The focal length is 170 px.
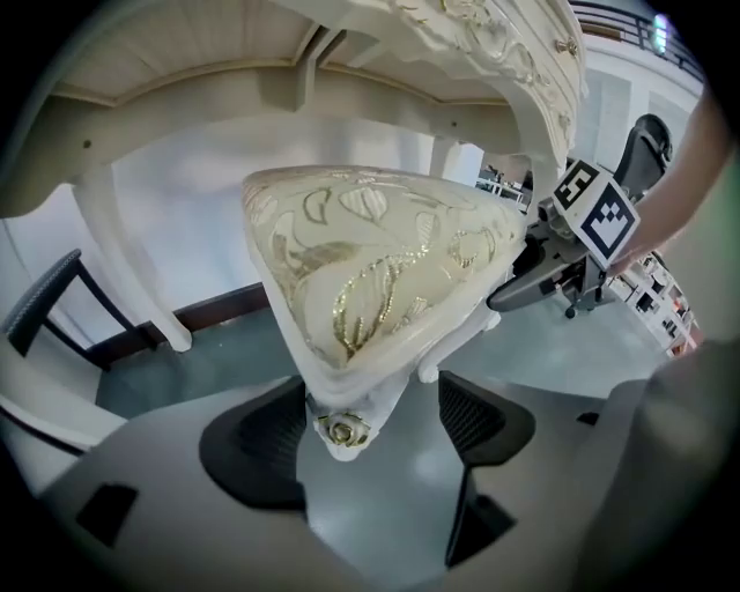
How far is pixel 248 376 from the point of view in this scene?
1.234 feet

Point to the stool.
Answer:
(380, 272)

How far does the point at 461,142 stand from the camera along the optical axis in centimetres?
38.4

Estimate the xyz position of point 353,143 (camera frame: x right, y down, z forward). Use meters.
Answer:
(-0.044, -0.406, 0.392)

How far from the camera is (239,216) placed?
1.191 ft

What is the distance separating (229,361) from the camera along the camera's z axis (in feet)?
1.29

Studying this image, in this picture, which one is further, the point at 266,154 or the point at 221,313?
the point at 221,313

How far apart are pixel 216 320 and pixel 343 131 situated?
26.68 inches

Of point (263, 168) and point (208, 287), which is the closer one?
point (263, 168)

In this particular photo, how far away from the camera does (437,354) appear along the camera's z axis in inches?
11.85

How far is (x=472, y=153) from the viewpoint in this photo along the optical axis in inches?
23.78

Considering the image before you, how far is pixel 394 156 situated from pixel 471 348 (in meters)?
0.66

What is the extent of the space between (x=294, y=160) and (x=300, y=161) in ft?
0.05

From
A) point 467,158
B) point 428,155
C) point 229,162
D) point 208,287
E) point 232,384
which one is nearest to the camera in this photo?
point 229,162

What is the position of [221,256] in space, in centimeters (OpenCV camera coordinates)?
(-40.2, -9.8, 38.7)

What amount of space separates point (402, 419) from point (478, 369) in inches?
10.73

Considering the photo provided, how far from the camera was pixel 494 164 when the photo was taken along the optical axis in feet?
11.22

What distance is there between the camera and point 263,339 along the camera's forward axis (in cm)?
46.0
